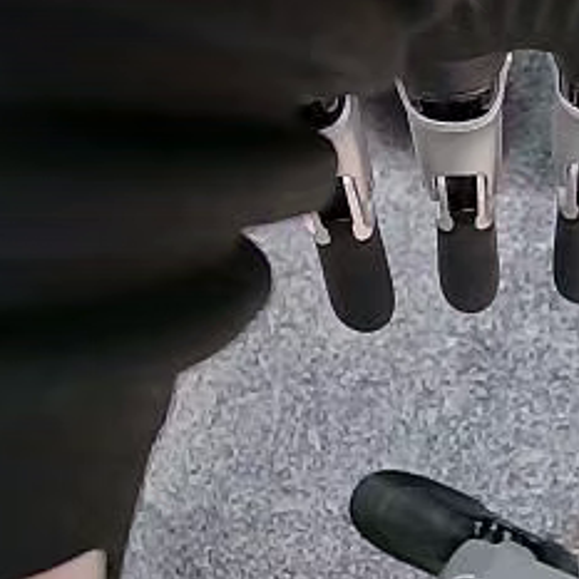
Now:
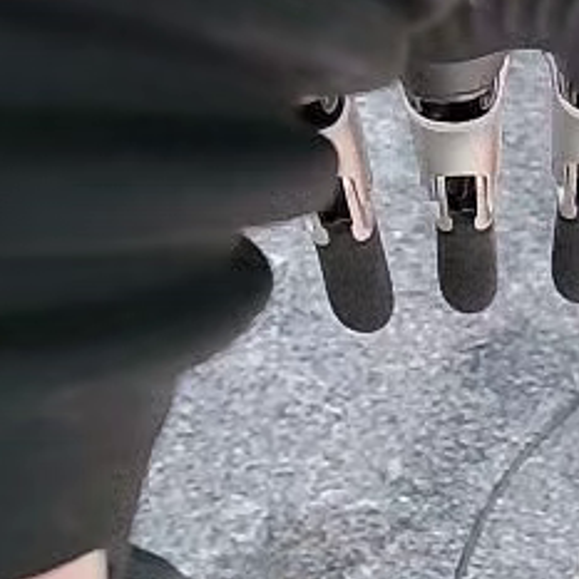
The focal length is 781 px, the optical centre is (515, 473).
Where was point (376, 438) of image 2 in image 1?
out of view
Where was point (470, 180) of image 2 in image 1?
on the gripper
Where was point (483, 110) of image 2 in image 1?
on the gripper
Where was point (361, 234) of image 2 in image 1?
on the gripper
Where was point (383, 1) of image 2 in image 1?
on the gripper
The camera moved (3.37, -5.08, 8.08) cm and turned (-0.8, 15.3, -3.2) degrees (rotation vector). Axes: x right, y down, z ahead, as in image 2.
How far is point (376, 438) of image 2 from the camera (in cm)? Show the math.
In image 1: out of view, so can't triangulate
Depth by eye ≈ 59.3 cm
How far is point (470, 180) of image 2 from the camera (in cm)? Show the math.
In image 1: it moves with the camera, so can't triangulate
Depth by eye ≈ 15.3 cm
